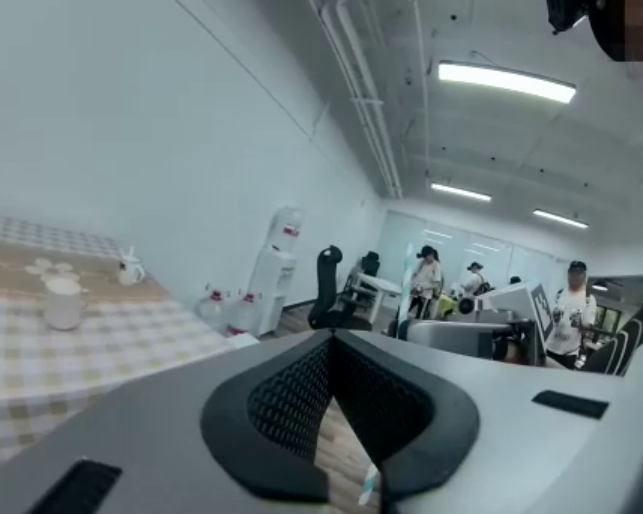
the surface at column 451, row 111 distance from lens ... 2.54 m
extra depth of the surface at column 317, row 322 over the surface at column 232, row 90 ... 0.78 m
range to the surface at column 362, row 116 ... 2.21 m
